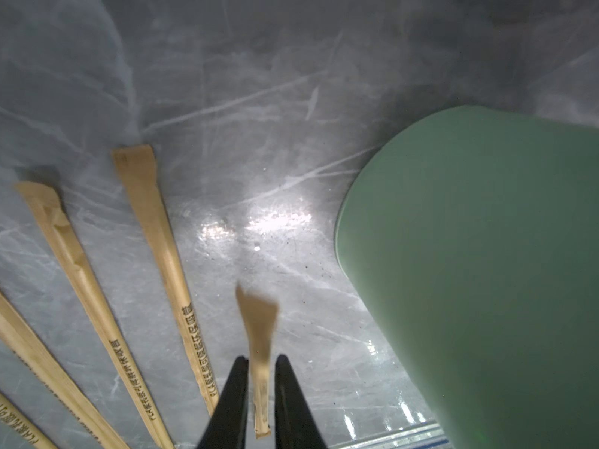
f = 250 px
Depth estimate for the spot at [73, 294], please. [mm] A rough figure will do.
Roughly 108 mm.
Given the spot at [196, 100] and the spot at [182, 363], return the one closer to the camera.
The spot at [196, 100].
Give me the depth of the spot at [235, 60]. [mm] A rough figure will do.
Roughly 84 mm.
